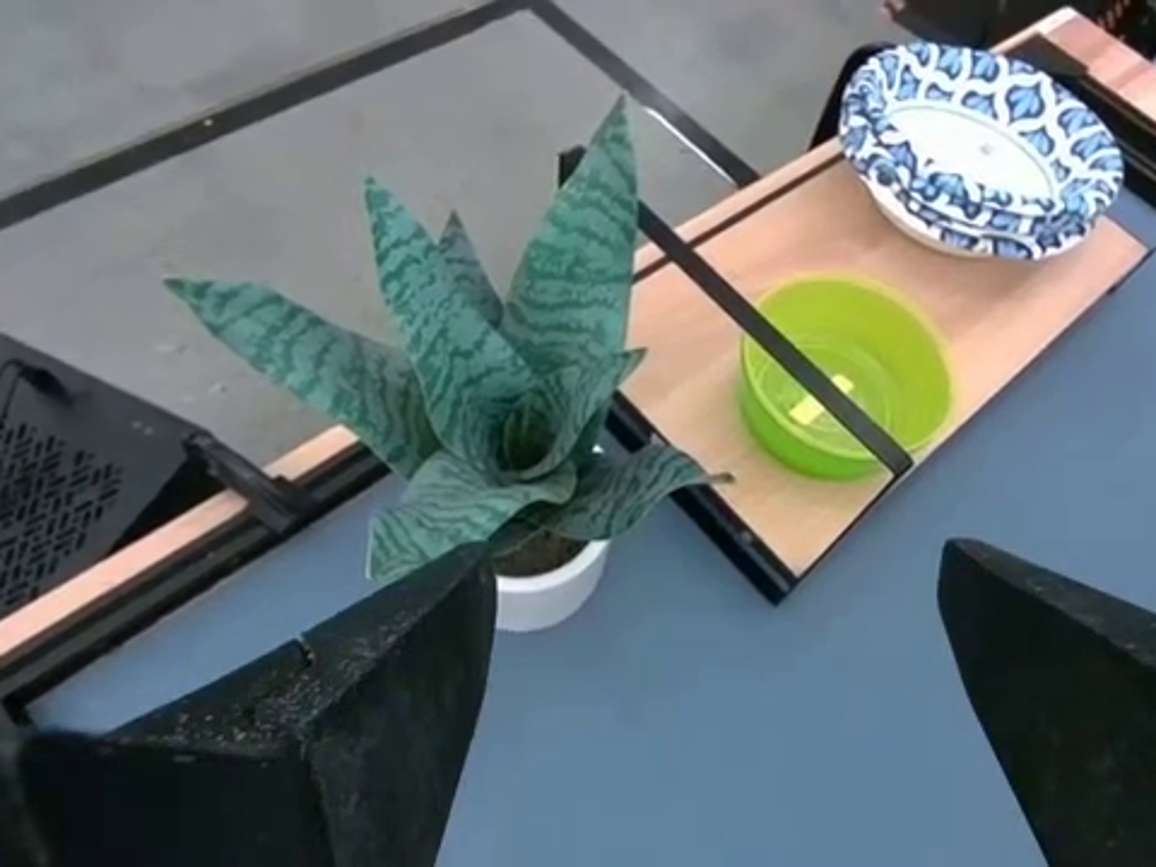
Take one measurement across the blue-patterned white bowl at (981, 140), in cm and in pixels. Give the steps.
True size ≈ 21.7 cm
Opposite edges: (842, 112), (1116, 194)
Apparent size = sqrt((1116 - 842)^2 + (194 - 112)^2) = 286 px
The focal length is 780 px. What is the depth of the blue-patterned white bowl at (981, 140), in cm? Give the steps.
Depth = focal length * true size / apparent size = 780 * 21.7 / 286 = 59.2 cm
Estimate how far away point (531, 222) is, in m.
1.766
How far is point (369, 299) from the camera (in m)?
1.569
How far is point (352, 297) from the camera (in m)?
1.568
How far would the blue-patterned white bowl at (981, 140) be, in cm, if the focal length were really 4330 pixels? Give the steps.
Depth = focal length * true size / apparent size = 4330 * 21.7 / 286 = 328.5 cm
